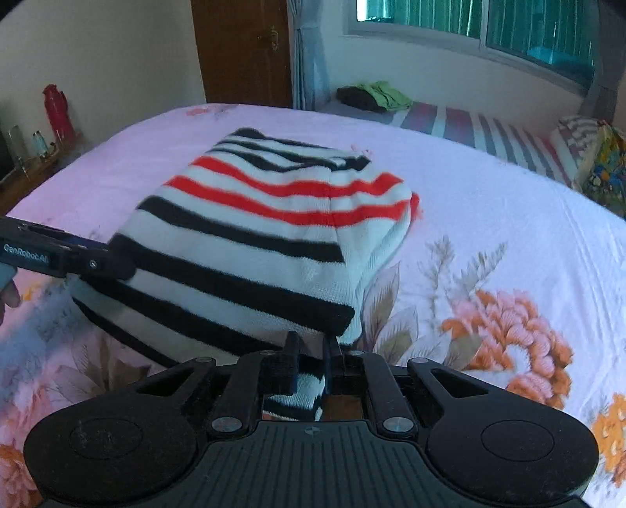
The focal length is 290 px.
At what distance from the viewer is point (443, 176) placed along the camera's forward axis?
1.074ft

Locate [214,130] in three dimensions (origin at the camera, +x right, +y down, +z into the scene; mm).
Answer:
(-177, -244, 443)

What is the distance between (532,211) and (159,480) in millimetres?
408

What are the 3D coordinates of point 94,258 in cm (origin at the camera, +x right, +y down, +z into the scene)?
(-15.5, -0.8, 16.0)

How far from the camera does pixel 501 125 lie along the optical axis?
3.954ft

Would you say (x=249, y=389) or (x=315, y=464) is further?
(x=249, y=389)

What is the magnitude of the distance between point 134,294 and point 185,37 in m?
2.201

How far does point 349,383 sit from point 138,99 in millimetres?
2105

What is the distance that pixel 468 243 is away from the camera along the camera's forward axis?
0.813ft

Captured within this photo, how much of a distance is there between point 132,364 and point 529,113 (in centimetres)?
192.2

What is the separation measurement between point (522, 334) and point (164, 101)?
222.0 cm

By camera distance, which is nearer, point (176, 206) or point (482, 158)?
point (176, 206)

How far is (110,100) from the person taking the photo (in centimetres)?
122.8

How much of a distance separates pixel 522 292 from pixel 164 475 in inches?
10.68

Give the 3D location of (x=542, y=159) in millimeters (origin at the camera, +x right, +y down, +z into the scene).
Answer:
(1058, -518, 974)

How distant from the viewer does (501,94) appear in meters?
1.160

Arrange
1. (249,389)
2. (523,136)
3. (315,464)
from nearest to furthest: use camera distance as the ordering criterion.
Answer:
(315,464), (249,389), (523,136)

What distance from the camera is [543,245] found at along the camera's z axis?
0.807 ft

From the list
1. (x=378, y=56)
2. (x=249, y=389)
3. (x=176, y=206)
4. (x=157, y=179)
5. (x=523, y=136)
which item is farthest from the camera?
(x=378, y=56)

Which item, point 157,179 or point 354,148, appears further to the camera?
point 354,148

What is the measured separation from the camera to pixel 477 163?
1.203 feet

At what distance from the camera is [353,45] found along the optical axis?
1.299 metres

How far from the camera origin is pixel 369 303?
20.5 centimetres
